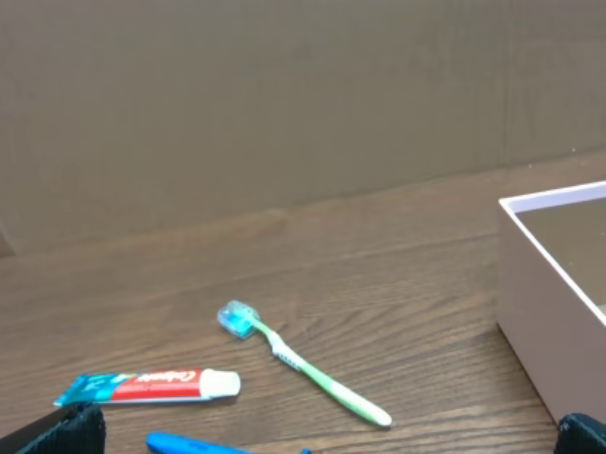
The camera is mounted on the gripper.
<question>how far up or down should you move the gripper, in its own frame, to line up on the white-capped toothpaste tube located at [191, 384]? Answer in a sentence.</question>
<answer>You'd move 154 mm down.</answer>
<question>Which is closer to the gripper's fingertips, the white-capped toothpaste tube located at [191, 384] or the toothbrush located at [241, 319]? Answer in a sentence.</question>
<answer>It would be the white-capped toothpaste tube.</answer>
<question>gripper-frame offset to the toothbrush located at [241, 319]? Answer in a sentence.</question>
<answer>It's 74 mm left, 149 mm down and 271 mm forward in the gripper's frame.</answer>
